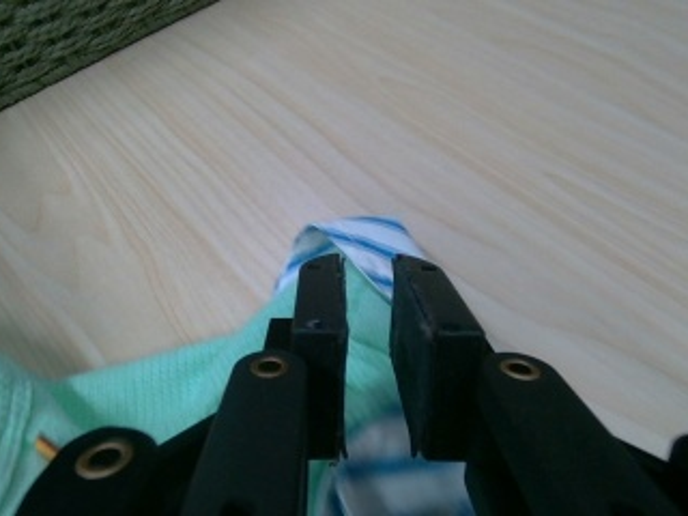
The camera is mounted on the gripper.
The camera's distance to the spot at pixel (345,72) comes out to 0.256 metres.
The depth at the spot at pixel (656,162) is 0.216 metres.
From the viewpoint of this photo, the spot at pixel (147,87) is 0.257 metres away.
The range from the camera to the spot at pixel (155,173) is 0.223 metres.
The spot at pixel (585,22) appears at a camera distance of 0.270 metres.
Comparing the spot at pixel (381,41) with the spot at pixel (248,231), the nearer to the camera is the spot at pixel (248,231).
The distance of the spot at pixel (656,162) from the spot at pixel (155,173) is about 0.232 metres.
